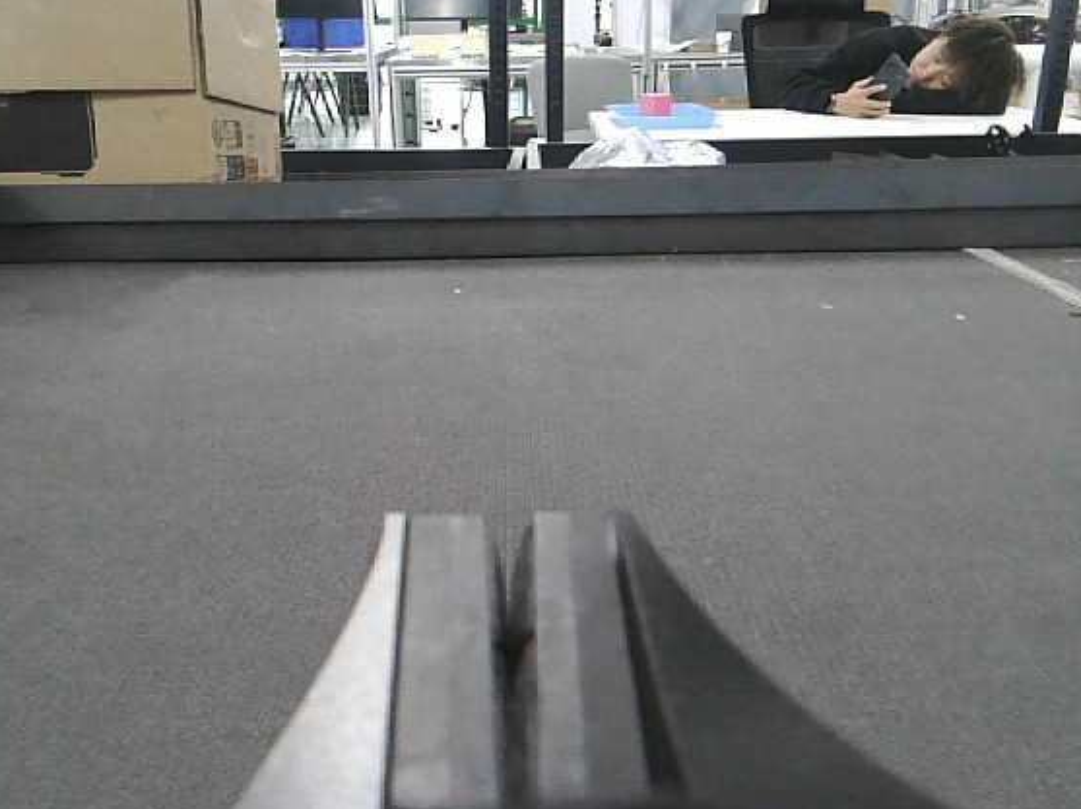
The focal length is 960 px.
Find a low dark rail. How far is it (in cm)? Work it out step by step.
Position in the image: (507, 212)
Edges: (516, 174), (518, 257)
Size in the image = sqrt((518 - 516)**2 + (257 - 174)**2) = 83 px
True size ~ 7.8 cm
Depth = focal length * true size / size in the image = 960 * 7.8 / 83 = 90.2 cm
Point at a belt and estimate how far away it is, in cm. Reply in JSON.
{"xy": [468, 375], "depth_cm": 62.3}
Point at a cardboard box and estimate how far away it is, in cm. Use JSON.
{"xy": [72, 64], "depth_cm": 88.8}
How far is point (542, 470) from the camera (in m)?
0.493
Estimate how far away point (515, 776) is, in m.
0.075
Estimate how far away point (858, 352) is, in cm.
65.0
